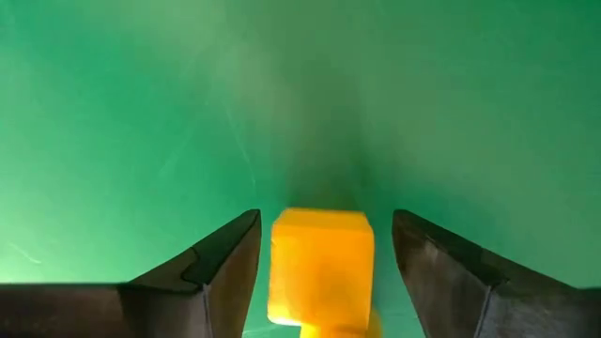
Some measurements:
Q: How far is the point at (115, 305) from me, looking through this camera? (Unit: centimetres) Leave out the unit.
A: 3.5
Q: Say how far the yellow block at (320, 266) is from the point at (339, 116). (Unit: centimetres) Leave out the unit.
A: 5.3
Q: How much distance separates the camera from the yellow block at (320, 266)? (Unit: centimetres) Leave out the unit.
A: 8.3
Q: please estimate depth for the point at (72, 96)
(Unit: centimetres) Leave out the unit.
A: 11.9
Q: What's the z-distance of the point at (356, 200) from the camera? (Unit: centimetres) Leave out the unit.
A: 11.1
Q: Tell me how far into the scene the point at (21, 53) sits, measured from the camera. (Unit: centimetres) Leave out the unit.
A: 12.0
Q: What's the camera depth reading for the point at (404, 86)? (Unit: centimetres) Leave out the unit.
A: 10.7
